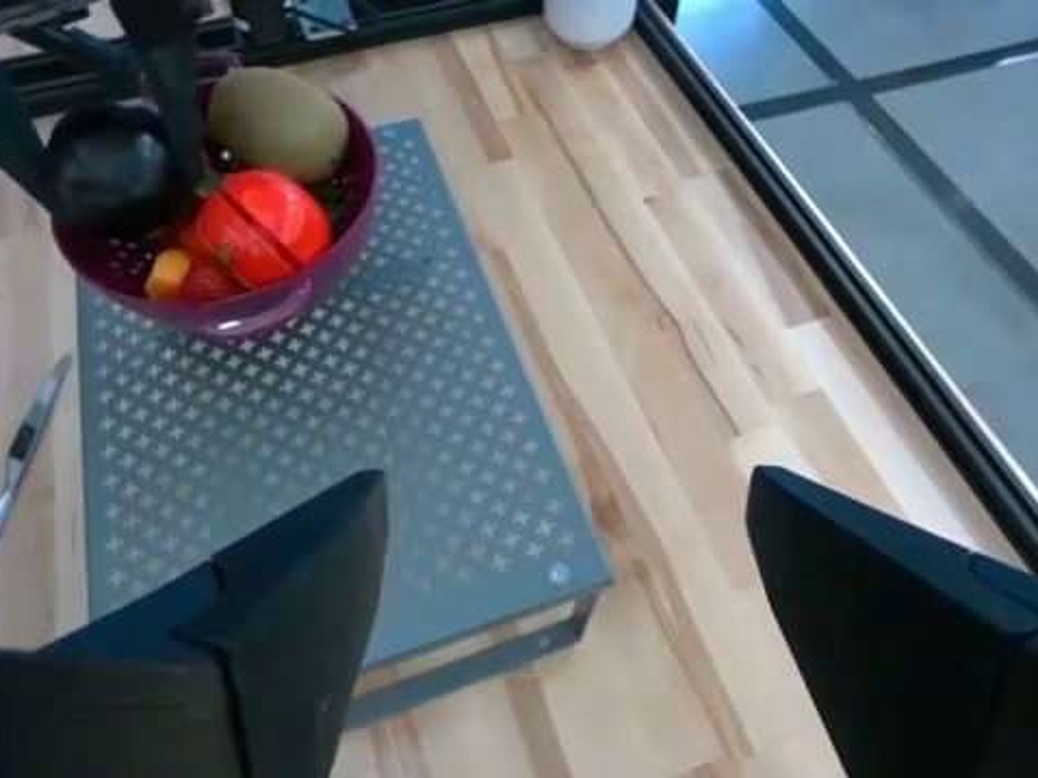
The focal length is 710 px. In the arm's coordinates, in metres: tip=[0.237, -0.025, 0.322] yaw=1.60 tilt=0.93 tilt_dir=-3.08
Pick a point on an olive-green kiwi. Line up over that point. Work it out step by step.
Olive-green kiwi: pixel (280, 120)
Where the gripper would land: (567, 742)
Offset right in the picture ≈ -0.131 m
Offset up in the picture ≈ 0.247 m
Picture right, in the arm's axes = (cos(yaw), sin(yaw)) = (cos(1.60), sin(1.60)) = (-0.029, 1.000)
Picture up, in the arm's axes = (-sin(yaw), cos(yaw)) = (-1.000, -0.029)
Move = offset right · picture right + offset up · picture up = -0.131 · (-0.029, 1.000) + 0.247 · (-1.000, -0.029) = (-0.243, -0.138) m
Goal = tip + move = (0.237, -0.025) + (-0.243, -0.138) = (-0.006, -0.163) m
Distance to move = √((-0.243)² + (-0.138)²) = 0.279 m
Lined up already (within 0.02 m)? 0.279 ≥ 0.02, so no
